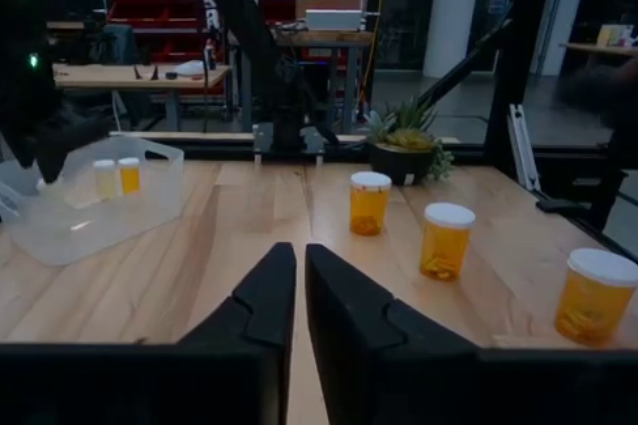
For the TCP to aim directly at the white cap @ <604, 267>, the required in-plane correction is 25.1 centimetres to the right and 11.0 centimetres down.
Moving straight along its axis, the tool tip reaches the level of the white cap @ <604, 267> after 18.9 centimetres.
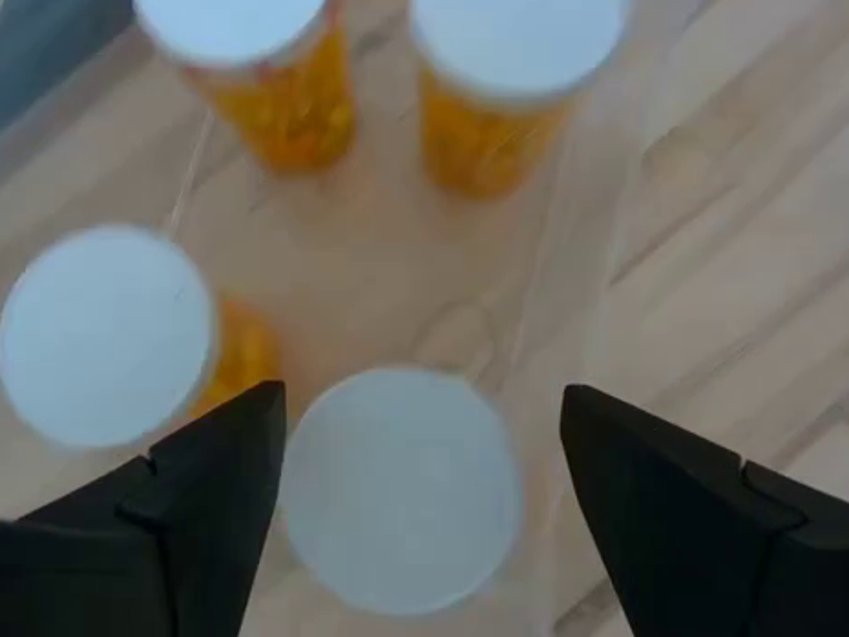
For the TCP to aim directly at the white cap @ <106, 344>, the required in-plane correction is 6.4 centimetres to the left and 1.0 centimetres up.
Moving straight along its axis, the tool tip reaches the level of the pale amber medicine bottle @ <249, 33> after 4.1 centimetres.
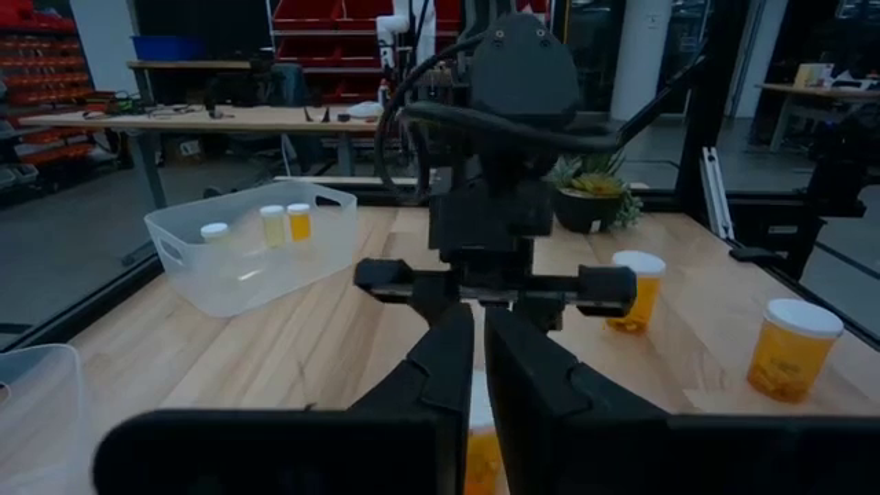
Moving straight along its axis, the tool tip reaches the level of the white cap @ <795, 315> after 19.3 centimetres.
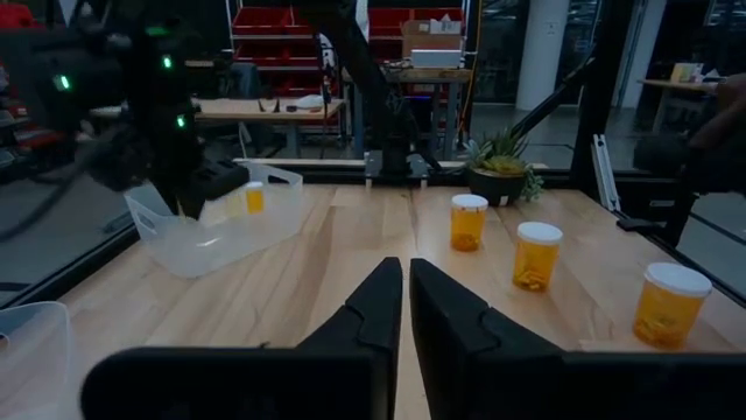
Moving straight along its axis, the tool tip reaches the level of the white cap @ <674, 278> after 19.2 centimetres.
